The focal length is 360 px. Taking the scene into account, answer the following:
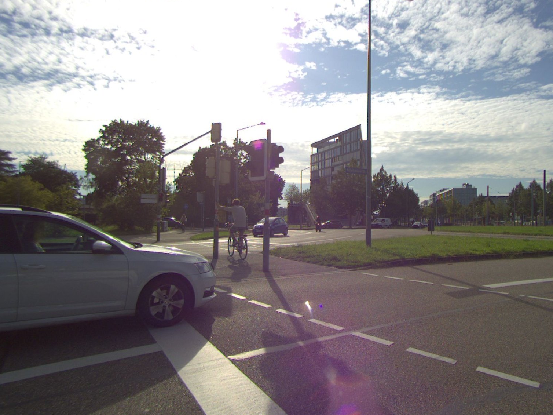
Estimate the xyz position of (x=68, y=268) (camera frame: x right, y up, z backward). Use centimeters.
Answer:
(-230, -65, -407)

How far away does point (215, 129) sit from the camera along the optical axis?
1898 cm

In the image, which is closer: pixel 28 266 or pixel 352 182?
pixel 28 266

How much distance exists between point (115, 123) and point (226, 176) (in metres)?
65.8

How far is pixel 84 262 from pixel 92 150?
241ft

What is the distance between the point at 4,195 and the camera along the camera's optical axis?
67.0m

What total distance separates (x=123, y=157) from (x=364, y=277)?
66.8 m

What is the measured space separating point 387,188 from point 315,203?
18300 millimetres

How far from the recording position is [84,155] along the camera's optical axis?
6838 cm

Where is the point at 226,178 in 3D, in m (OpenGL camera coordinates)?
(-1.64, 0.90, -11.88)

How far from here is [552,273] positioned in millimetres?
8550

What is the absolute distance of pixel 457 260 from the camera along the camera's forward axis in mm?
10755

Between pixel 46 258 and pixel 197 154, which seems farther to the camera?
pixel 197 154

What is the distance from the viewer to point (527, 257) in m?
11.7

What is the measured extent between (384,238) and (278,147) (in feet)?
29.3

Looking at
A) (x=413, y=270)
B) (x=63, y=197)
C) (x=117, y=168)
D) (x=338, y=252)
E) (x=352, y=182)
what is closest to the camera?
(x=413, y=270)

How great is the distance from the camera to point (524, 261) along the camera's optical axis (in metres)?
10.6

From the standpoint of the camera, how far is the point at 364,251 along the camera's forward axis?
11.3 meters

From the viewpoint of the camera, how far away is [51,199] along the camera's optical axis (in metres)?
26.2

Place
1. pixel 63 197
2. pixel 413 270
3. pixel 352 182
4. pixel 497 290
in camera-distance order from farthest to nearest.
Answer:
pixel 352 182, pixel 63 197, pixel 413 270, pixel 497 290

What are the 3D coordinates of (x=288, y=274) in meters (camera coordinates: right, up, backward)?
(0.28, -1.50, -8.39)

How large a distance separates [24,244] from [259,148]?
19.5ft

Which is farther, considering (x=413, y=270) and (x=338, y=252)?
(x=338, y=252)
